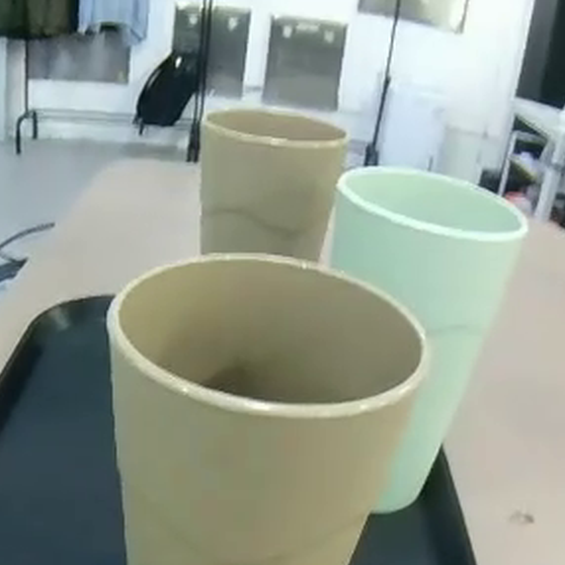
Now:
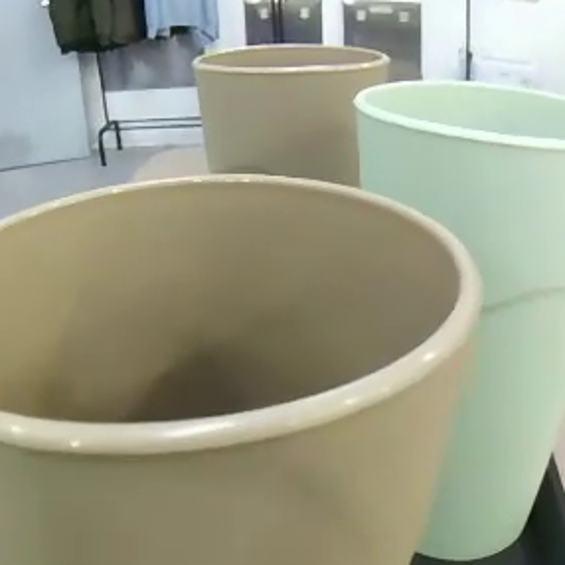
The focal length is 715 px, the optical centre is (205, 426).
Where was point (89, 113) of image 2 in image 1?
[10, 99]
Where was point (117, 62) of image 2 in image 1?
[44, 51]
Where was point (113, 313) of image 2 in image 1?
[221, 323]
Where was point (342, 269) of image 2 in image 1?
[354, 313]
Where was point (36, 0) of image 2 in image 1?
out of view
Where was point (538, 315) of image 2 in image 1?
[448, 343]
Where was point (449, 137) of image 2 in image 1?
[406, 228]
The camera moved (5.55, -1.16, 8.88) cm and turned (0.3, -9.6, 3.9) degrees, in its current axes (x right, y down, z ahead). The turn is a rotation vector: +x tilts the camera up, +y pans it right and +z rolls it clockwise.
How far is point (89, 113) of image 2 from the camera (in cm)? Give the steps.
Same point in image 1: (10, 99)
Lens distortion: too large to triangulate
Estimated depth ≈ 390.0 cm
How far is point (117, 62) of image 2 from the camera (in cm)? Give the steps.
Same point in image 1: (44, 51)
Lens distortion: too large to triangulate
Estimated depth ≈ 371.8 cm
